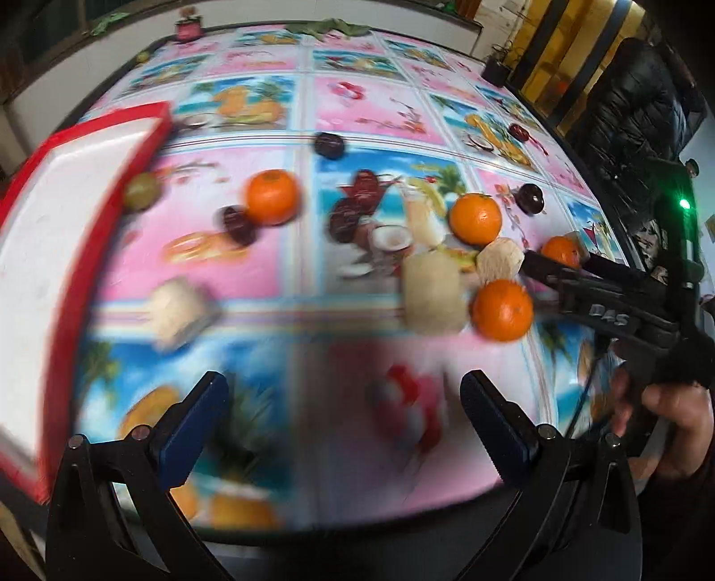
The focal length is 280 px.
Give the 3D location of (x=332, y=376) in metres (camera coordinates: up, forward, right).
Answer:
(-0.039, 0.125, -0.006)

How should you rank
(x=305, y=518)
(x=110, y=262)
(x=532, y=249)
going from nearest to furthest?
(x=305, y=518), (x=110, y=262), (x=532, y=249)

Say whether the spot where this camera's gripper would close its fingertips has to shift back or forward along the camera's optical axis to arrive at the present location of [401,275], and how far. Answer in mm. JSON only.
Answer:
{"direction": "forward", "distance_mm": 24}

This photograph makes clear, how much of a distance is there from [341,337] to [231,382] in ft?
0.188

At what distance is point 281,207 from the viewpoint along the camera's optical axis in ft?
0.459

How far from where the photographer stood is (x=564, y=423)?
0.129 meters

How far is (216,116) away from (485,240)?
0.248 metres

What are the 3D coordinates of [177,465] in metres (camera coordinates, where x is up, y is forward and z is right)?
(-0.052, 0.060, -0.051)

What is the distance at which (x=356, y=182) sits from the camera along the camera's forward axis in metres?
0.160

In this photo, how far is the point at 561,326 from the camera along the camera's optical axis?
162 mm

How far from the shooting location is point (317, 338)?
13.1cm

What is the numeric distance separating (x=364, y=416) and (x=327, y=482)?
37 millimetres

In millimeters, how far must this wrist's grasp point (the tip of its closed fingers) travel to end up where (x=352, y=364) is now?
5

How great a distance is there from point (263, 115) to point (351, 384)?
22.9 cm

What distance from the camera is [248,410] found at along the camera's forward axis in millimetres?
111

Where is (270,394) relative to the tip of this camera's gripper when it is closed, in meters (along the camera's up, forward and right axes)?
(-0.011, -0.014, -0.033)

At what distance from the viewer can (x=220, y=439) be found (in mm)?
103

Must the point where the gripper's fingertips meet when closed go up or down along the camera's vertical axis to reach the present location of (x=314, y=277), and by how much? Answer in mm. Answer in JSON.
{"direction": "up", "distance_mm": 43}

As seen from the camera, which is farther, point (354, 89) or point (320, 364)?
point (354, 89)

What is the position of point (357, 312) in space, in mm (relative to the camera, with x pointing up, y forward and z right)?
(-10, 140, 7)

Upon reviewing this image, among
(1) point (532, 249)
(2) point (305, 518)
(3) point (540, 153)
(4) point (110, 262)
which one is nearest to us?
(2) point (305, 518)

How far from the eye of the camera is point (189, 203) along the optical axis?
15.2cm

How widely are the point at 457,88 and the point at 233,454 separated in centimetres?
50.5

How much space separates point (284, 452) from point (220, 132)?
0.772ft

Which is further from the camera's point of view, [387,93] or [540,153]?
[540,153]

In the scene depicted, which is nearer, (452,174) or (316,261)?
(316,261)

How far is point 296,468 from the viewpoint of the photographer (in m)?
0.103
